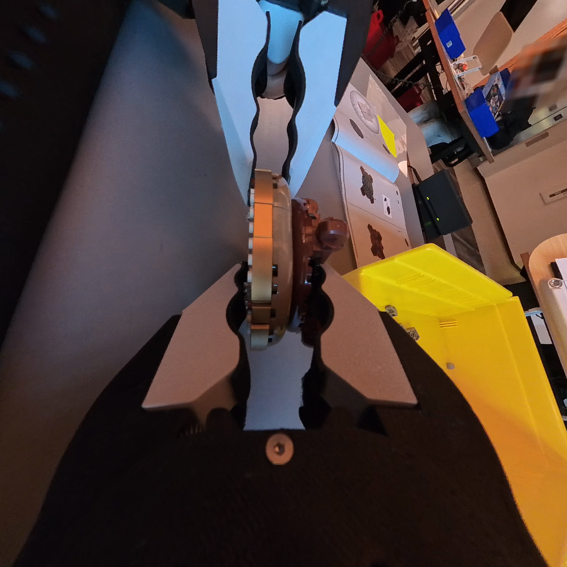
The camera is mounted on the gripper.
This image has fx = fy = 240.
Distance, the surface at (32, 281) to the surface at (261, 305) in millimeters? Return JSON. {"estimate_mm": 113}
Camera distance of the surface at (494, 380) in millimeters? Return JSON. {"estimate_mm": 332}
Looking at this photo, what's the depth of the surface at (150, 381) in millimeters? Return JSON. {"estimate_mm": 68}
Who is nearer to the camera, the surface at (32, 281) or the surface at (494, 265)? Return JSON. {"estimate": "surface at (32, 281)"}
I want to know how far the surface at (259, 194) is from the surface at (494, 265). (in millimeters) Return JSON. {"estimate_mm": 5499}
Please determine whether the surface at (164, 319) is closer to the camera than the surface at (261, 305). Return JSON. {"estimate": false}
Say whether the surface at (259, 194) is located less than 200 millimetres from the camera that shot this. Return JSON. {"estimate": true}
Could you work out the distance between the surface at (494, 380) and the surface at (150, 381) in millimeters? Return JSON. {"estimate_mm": 438}
